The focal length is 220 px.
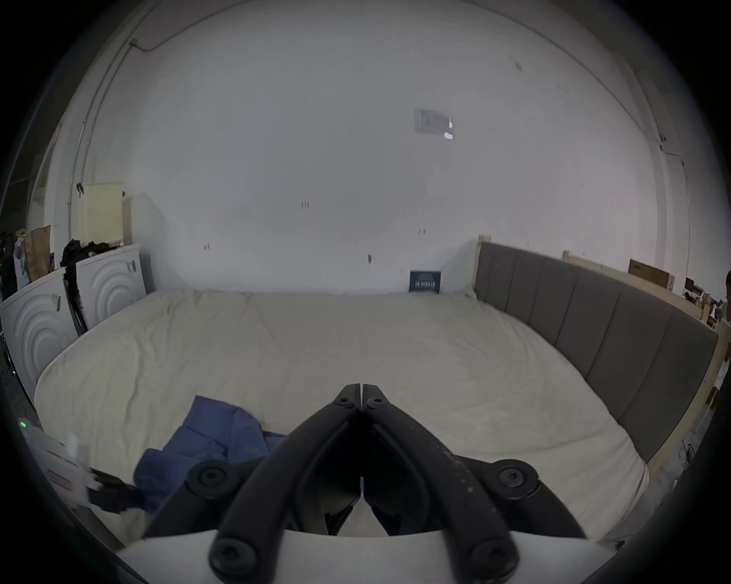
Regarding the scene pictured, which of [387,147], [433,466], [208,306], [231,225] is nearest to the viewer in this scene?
[433,466]

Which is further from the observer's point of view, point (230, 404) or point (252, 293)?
point (252, 293)

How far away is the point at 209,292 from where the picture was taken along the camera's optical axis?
3.305ft

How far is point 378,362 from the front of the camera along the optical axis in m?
0.548

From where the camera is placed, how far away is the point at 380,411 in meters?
0.079

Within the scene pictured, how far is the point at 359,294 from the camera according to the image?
1176 millimetres

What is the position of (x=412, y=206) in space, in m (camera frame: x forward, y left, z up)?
(1.048, -0.243, 0.447)

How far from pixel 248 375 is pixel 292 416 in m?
0.178

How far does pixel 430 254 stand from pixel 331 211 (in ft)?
1.878

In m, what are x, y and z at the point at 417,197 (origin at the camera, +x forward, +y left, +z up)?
(1.034, -0.266, 0.495)

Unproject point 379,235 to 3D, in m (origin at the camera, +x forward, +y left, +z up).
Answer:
(1.087, -0.070, 0.297)

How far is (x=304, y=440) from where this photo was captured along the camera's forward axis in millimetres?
61

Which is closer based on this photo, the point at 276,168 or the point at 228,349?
the point at 228,349

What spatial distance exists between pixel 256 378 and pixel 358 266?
794 millimetres

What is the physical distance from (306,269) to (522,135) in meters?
1.612

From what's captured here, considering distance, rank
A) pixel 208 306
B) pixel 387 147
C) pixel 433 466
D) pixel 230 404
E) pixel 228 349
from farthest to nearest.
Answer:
1. pixel 387 147
2. pixel 208 306
3. pixel 228 349
4. pixel 230 404
5. pixel 433 466

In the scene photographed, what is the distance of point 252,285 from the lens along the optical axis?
1.139 m

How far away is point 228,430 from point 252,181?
1.144 meters

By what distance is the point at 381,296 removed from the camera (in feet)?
3.489

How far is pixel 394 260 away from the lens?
113.0 cm

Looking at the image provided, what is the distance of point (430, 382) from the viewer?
0.464 meters

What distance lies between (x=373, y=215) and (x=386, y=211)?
69mm

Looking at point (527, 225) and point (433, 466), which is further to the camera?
point (527, 225)
